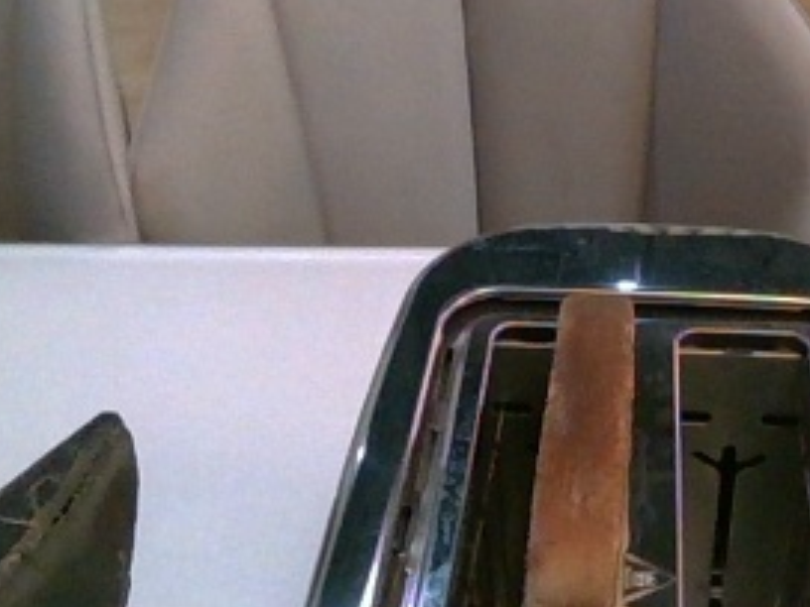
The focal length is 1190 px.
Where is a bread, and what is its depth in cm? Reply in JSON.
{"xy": [570, 546], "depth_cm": 23.9}
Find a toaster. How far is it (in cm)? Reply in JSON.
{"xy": [644, 575], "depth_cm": 26.8}
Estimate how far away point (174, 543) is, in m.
0.527
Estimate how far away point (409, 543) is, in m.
0.284
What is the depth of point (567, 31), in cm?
87.0
